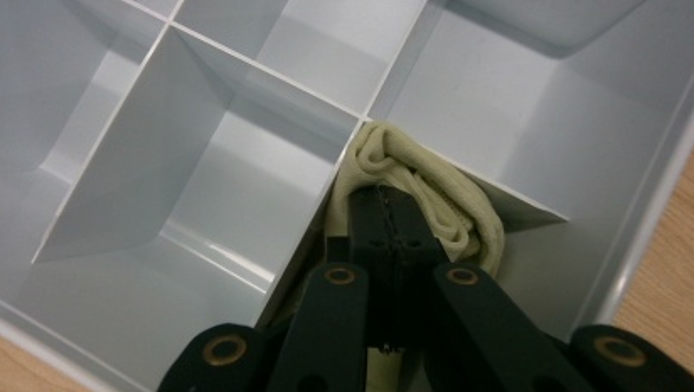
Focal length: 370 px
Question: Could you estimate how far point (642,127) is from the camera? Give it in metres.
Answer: 0.084

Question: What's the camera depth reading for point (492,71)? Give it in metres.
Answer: 0.149

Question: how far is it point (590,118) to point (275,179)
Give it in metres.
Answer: 0.112

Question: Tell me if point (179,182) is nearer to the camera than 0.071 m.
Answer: no

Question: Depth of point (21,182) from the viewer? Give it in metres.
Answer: 0.145

